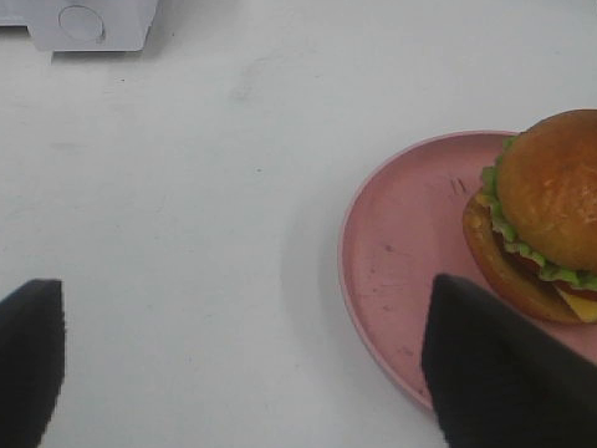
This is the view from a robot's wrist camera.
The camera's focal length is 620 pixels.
the round pink plate at (406,248) distance to camera (centimeters): 40
the round pink plate at (406,248) lateral side: right
the burger at (573,210) horizontal side vs hand: right
the burger at (573,210) distance along gripper axis (centimeters): 18
